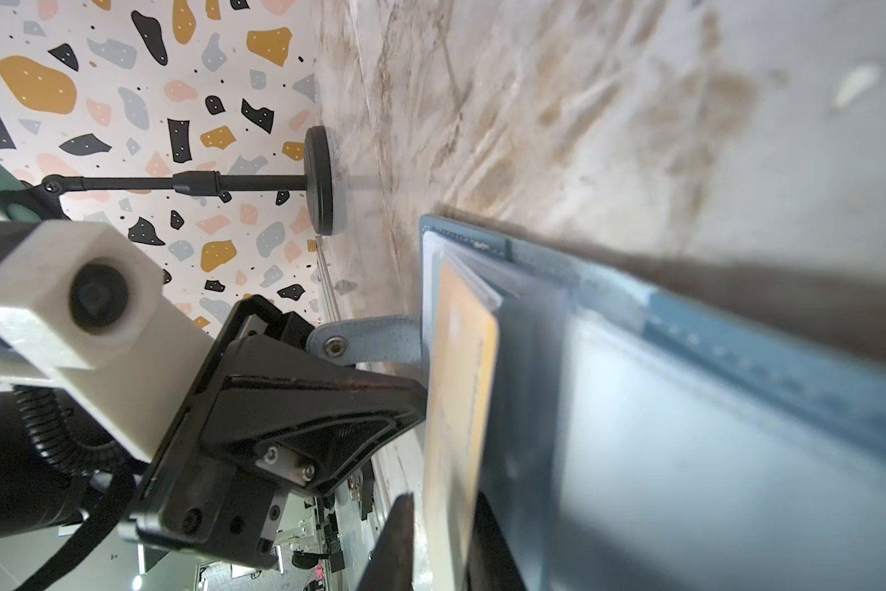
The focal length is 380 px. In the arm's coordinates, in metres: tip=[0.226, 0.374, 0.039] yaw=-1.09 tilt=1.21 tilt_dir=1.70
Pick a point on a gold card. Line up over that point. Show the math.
Gold card: pixel (464, 348)
Going straight down, the gripper lands at: (446, 512)
Gap right in the image ≈ 0.002 m
Gap up in the image ≈ 0.039 m
Image right, in the arm's axes = (cos(yaw), sin(yaw)) = (cos(-1.09), sin(-1.09)) = (0.462, -0.887)
Image up, in the arm's axes = (-sin(yaw), cos(yaw)) = (0.887, 0.462)
Move = gap right × image right + gap up × image up = 0.002 × (0.462, -0.887) + 0.039 × (0.887, 0.462) = (0.036, 0.016) m
New position = tip + move = (0.226, 0.374) + (0.036, 0.016) = (0.262, 0.390) m
Distance to move = √(0.036² + 0.016²) = 0.039 m
Lined up before moving (within 0.02 m)? 0.039 ≥ 0.02, so no
